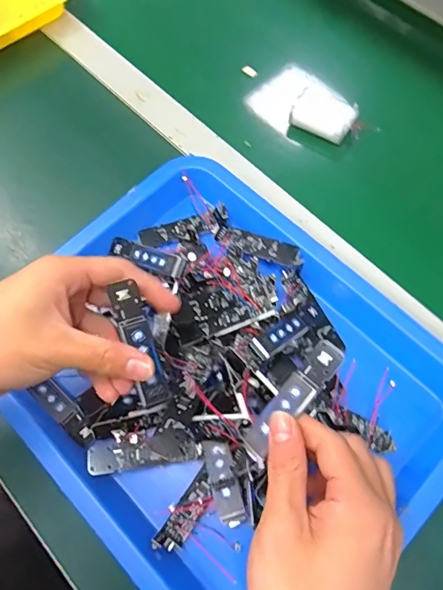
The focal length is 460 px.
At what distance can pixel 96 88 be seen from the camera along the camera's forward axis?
0.482 meters

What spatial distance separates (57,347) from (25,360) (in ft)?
0.056

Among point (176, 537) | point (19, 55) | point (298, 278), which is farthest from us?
point (19, 55)

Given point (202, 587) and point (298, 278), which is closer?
point (202, 587)

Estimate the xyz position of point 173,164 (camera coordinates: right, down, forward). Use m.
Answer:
(-0.042, -0.116, 0.409)

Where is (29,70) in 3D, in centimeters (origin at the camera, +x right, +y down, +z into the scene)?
(-21.4, -25.1, 51.4)

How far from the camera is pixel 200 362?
336 millimetres

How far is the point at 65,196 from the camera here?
17.48 inches

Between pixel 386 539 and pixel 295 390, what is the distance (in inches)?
3.39

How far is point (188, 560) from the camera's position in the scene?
314 millimetres

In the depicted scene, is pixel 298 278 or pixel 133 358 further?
pixel 298 278

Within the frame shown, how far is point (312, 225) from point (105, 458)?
0.261m

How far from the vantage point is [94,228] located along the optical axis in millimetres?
392

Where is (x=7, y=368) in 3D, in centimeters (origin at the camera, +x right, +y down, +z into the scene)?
(-11.2, 3.9, 24.5)

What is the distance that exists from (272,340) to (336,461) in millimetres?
117

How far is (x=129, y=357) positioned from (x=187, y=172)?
211 millimetres

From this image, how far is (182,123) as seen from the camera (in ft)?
1.539

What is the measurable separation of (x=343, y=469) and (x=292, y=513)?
33 mm

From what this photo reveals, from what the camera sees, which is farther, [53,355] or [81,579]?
[81,579]

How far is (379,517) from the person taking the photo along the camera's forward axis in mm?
210

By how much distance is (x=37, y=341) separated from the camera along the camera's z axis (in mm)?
248

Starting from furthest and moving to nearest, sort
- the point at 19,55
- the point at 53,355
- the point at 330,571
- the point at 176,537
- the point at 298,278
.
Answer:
the point at 19,55
the point at 298,278
the point at 176,537
the point at 53,355
the point at 330,571

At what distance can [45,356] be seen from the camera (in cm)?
24.9
